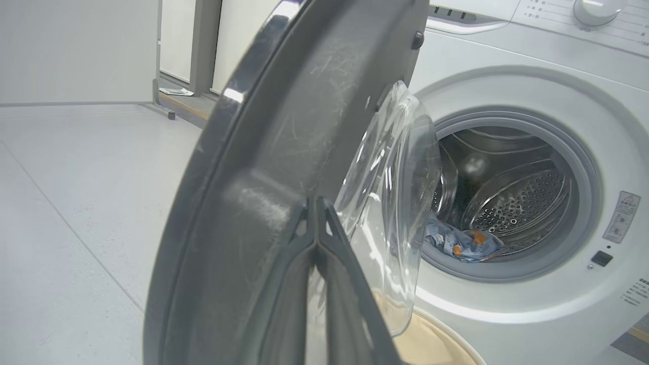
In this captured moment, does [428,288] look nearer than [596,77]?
No

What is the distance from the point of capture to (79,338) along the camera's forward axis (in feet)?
1.658

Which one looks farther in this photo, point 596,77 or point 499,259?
point 499,259

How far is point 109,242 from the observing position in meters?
0.757

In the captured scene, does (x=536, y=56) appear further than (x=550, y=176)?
No

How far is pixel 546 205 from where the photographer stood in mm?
673

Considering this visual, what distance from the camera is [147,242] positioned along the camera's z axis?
79.8cm

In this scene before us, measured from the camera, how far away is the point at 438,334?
0.536 metres

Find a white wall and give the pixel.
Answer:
(76, 50)

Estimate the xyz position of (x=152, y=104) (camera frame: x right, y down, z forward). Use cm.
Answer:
(-133.2, -56.6, 191.1)

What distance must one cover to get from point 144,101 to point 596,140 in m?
2.357

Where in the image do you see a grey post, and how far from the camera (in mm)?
[205, 46], 2014 mm

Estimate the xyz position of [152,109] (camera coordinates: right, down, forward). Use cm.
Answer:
(-136.2, -54.0, 196.2)

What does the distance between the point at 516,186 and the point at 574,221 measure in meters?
0.357

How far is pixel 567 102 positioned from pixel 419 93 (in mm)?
217

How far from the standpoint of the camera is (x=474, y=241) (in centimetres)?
56.9

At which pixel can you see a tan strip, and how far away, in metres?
(190, 109), 1.886 metres

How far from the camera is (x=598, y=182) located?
0.367 metres

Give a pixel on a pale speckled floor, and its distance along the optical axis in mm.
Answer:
(66, 202), 853 mm

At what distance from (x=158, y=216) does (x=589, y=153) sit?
1.183 metres

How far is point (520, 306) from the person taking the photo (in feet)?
1.542
